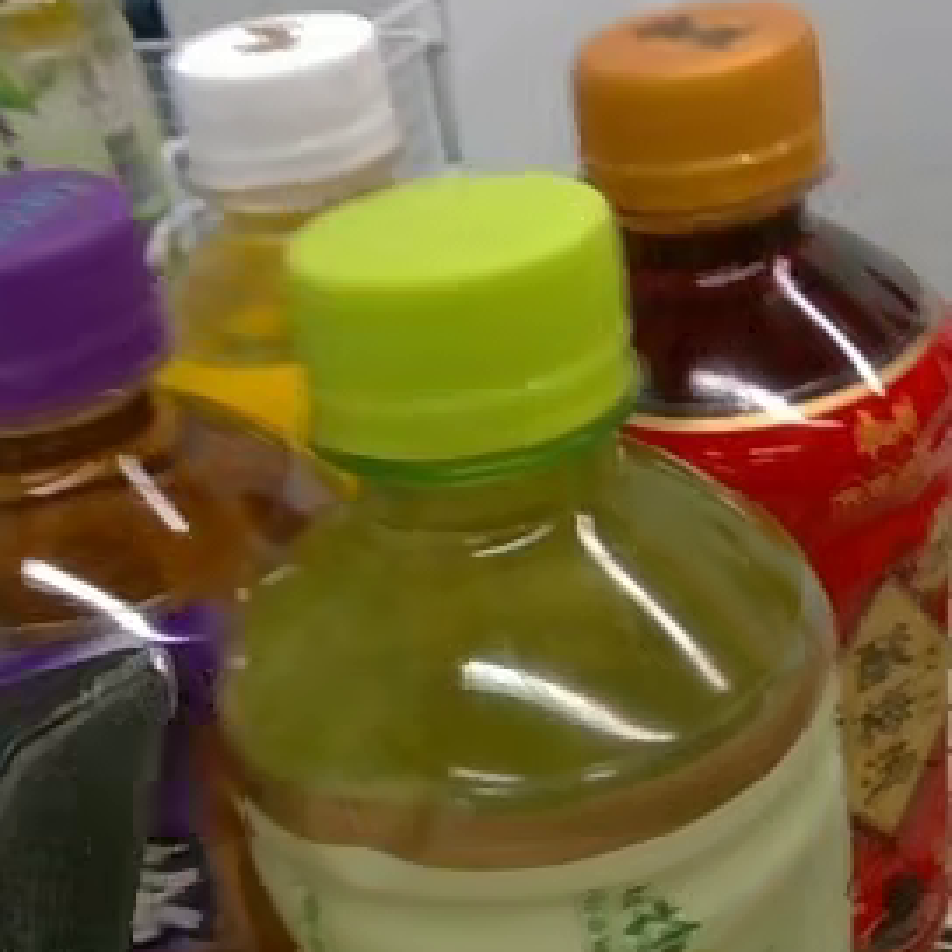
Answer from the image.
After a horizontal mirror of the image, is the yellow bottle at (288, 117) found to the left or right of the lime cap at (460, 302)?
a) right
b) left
a
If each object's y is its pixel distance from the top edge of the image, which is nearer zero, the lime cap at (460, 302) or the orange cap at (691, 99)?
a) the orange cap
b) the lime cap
a
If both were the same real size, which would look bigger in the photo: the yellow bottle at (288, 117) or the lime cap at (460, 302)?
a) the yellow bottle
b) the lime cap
b
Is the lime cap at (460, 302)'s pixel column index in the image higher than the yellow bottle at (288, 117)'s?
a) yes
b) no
a
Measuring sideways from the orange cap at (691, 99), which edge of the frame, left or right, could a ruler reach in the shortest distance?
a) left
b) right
b
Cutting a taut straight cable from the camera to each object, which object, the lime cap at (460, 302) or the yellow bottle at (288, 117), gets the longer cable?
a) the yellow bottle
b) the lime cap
a
